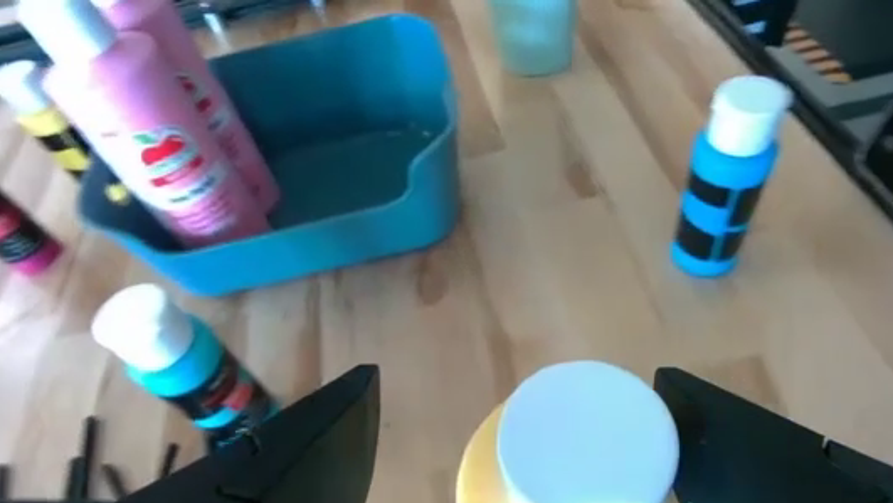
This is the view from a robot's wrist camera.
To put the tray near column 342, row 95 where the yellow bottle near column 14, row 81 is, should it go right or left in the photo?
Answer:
left
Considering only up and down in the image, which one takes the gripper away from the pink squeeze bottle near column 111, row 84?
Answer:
down
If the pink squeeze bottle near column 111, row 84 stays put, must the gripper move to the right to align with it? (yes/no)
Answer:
no
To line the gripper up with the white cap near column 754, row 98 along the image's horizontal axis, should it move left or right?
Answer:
right
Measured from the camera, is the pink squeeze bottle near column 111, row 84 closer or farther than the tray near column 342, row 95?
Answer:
closer
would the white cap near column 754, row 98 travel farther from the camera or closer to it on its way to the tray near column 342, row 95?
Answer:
farther
